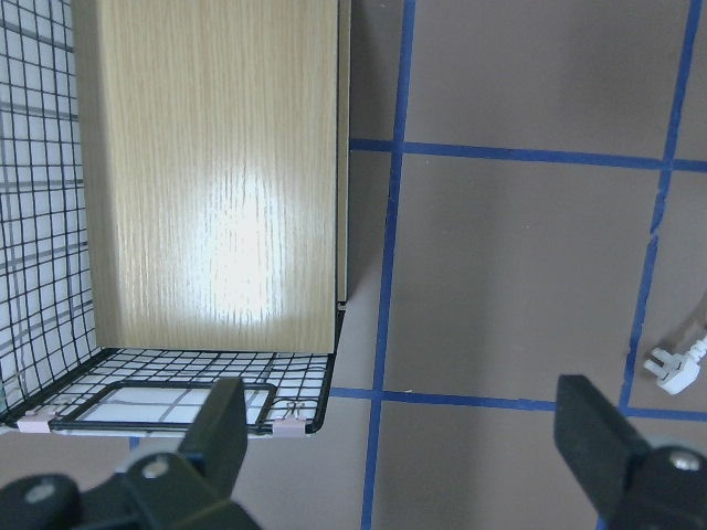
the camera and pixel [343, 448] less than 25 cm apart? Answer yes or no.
no
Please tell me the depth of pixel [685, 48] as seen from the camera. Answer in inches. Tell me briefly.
Measured from the camera, pixel [685, 48] is 17.6 in away.
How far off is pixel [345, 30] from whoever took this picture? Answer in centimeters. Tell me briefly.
Pixel [345, 30] appears at a camera distance of 41.7 cm.
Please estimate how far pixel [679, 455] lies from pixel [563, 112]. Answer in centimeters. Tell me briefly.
The Euclidean distance from pixel [679, 455] to pixel [563, 112] measures 41.5 cm.
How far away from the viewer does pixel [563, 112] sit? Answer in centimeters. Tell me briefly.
Pixel [563, 112] sits 45.6 cm from the camera.
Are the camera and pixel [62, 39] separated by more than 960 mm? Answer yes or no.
no
